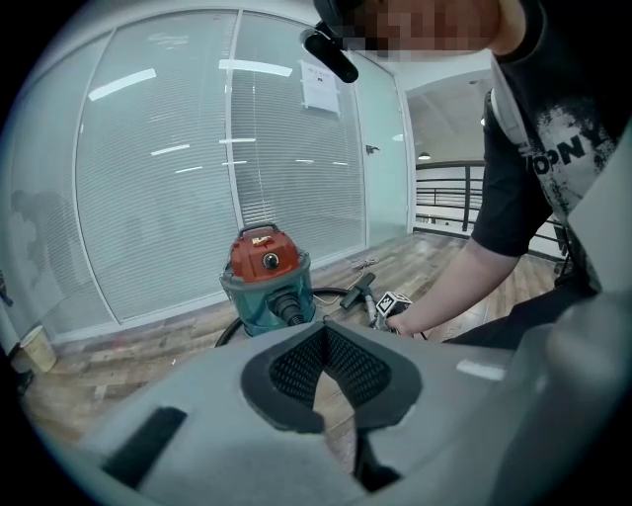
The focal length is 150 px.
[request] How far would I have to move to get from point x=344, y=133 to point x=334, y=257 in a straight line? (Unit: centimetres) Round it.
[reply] 111 cm.
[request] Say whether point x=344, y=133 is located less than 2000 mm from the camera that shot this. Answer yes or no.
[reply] Yes.
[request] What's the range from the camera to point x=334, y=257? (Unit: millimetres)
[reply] 1300 mm.
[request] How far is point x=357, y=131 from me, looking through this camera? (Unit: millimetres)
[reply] 1174 mm.
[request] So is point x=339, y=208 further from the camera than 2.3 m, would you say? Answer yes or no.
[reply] No.
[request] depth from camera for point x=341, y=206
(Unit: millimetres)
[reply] 1266 mm.
